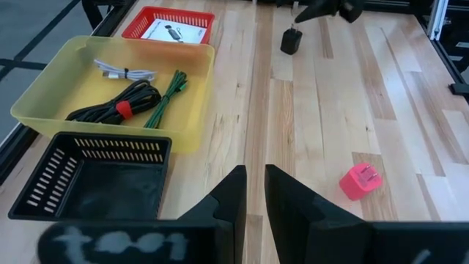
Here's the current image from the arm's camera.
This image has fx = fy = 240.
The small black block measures 3.6 centimeters across.
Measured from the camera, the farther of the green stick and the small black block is the small black block.
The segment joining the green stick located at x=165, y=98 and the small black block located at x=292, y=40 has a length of 27.5 centimeters.
